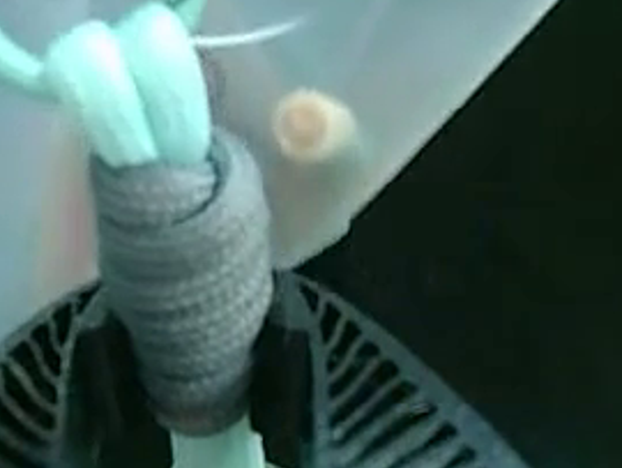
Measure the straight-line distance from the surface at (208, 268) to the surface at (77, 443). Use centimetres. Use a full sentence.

In the real scene, the surface at (208, 268) and the surface at (77, 443) are separated by 2.5 cm, point to point.

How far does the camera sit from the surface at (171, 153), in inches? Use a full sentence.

Relative to the camera, the surface at (171, 153) sits at a depth of 4.5 in.

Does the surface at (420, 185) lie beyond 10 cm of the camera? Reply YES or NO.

YES

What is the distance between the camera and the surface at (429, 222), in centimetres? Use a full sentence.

From the lens, the surface at (429, 222) is about 30.5 cm away.

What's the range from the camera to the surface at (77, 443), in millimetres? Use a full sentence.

In this image, the depth of the surface at (77, 443) is roughly 109 mm.

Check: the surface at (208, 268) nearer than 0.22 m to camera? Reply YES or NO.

YES

